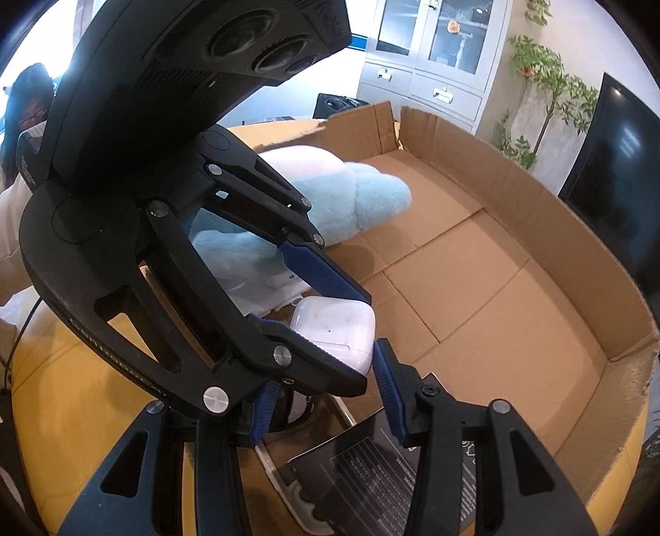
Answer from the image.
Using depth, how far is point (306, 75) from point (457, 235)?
About 142.2cm, straight-line.
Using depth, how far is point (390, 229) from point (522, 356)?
About 17.9cm, straight-line.
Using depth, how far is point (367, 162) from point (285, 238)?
About 24.2cm, straight-line.
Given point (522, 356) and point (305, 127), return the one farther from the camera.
Point (305, 127) is the farther one.
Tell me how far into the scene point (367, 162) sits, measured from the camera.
Point (367, 162) sits about 31.2cm away.
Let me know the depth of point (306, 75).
Roughly 111.8cm.
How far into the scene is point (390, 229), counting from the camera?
I'd estimate 24.7cm.
